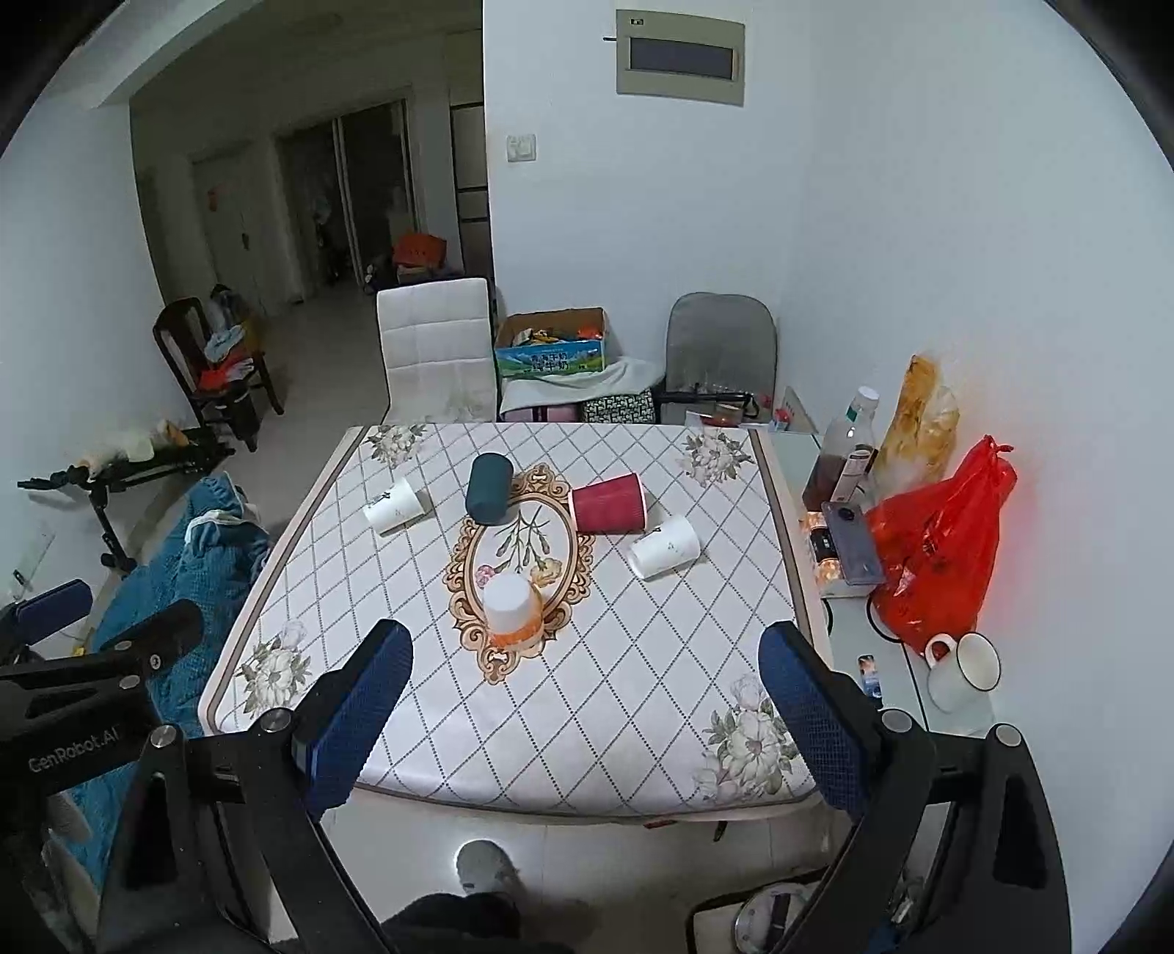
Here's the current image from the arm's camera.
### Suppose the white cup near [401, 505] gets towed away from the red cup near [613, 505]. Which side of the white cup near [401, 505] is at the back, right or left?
right

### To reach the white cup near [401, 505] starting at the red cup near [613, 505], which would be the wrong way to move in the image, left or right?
right

